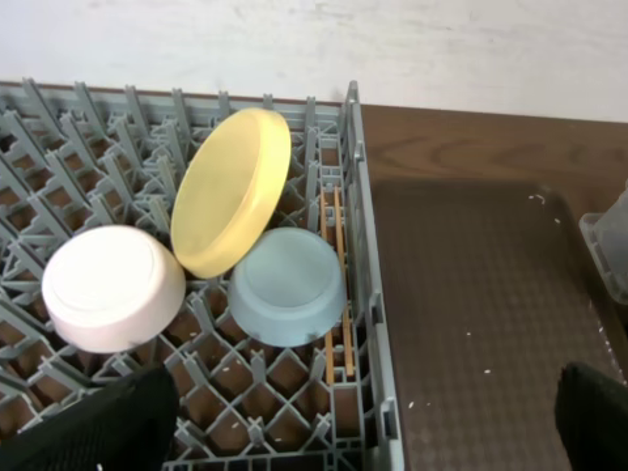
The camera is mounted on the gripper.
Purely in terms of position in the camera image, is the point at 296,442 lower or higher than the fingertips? Lower.
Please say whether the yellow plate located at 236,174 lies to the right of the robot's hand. No.
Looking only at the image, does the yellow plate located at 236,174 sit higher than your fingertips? Yes.
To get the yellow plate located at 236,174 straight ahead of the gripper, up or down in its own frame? Down.
